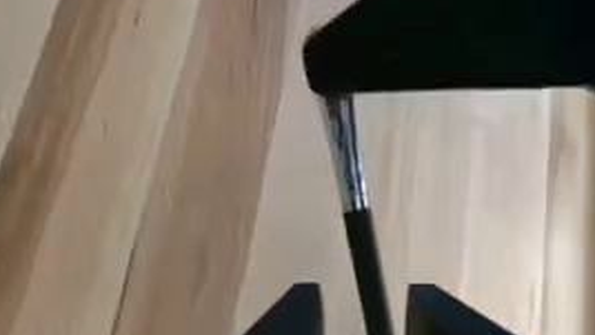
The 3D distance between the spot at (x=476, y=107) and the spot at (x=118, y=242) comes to 22.9 centimeters.
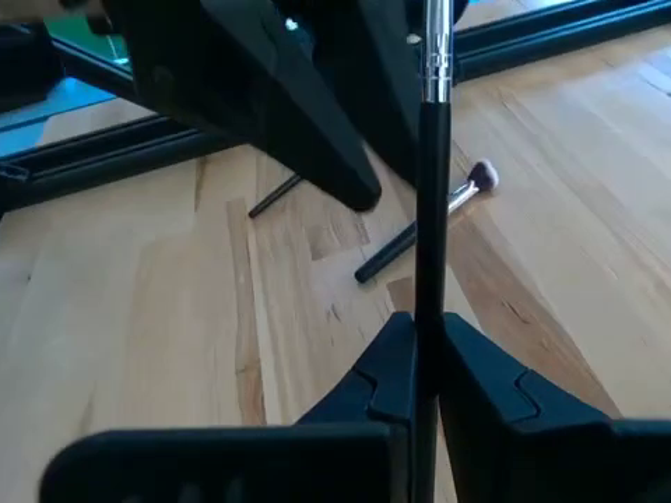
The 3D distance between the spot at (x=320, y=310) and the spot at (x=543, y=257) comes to 14.8 centimeters.
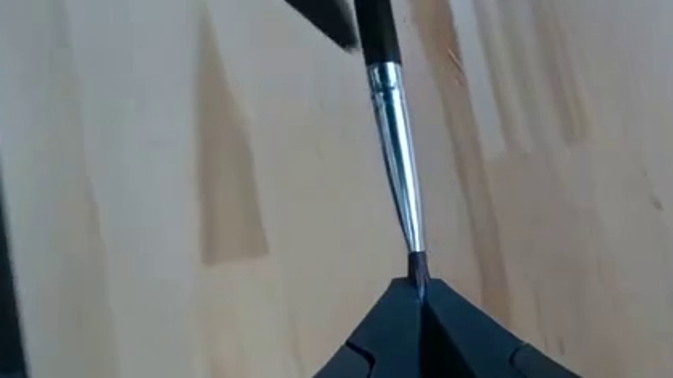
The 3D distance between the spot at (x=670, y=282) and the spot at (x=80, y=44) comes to 27.0 centimeters.
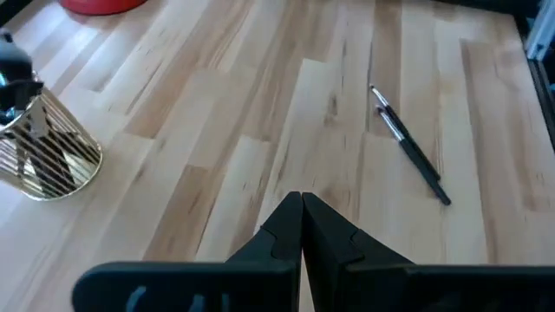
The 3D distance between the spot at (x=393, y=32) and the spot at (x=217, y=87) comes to 27.9 centimeters.
